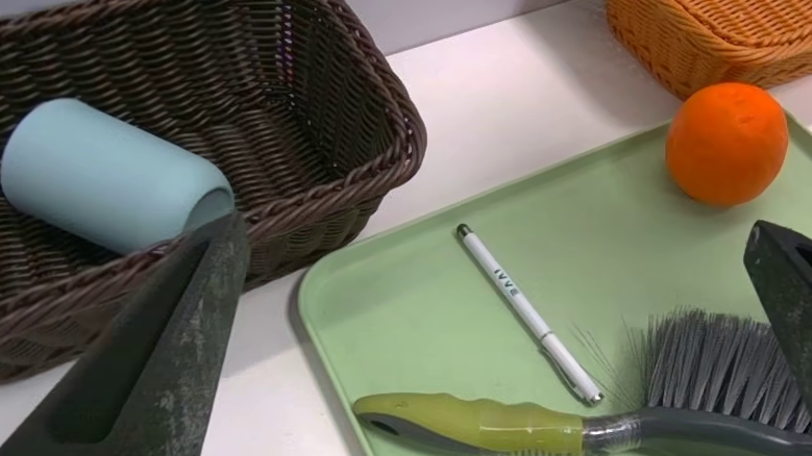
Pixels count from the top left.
**Estimate the actual length of the yellow-green handle.**
approx. 11.4 cm

**What's the distance from my viewpoint to the yellow-green handle?**
approx. 33.1 cm

**What is the distance between the camera and the white pen?**
approx. 36.7 cm

**How broad is the yellow-green handle?**
approx. 2.5 cm

**how far between the white pen located at <583, 386> and the yellow-green handle located at <490, 428>**
approx. 6.6 cm

